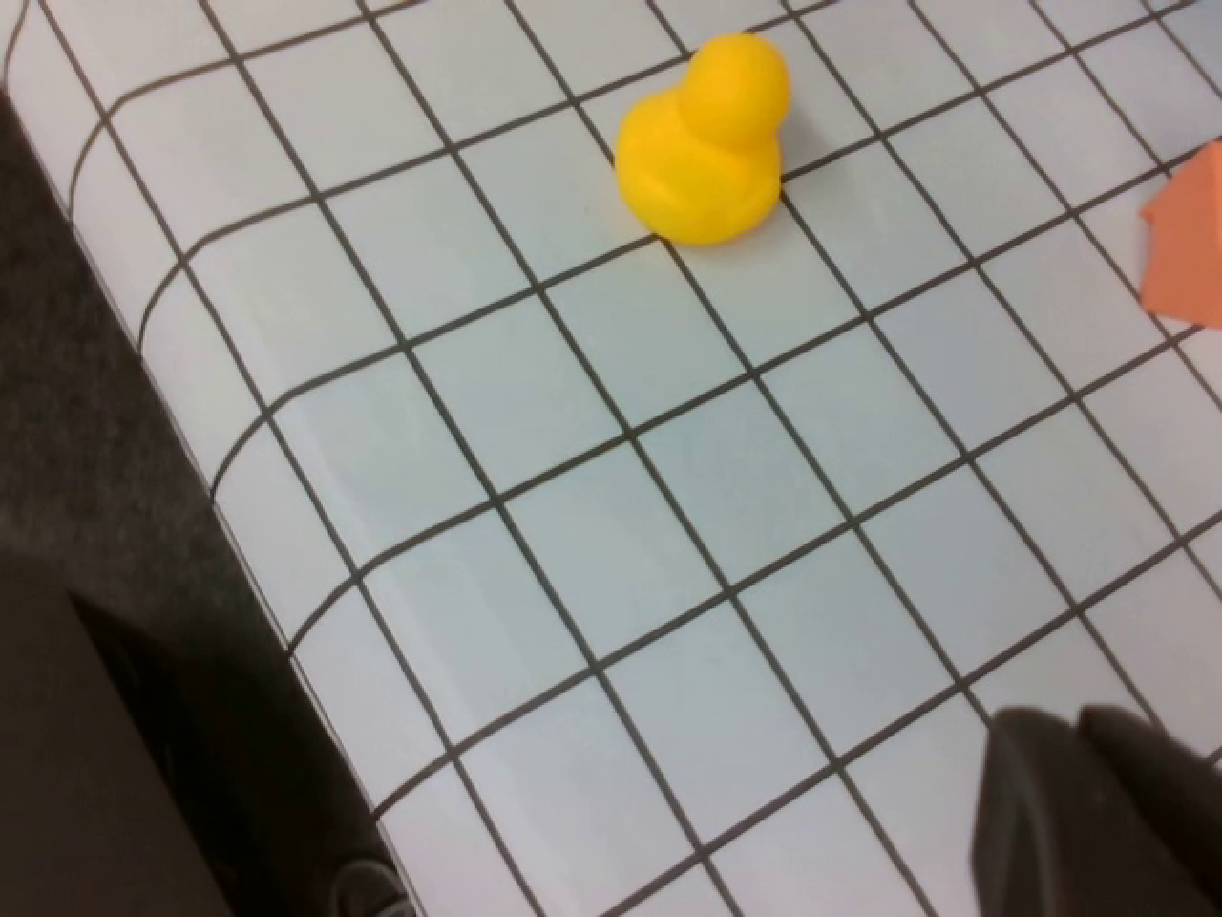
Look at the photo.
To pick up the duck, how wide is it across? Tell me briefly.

About 0.045m across.

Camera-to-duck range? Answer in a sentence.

It's about 0.306m away.

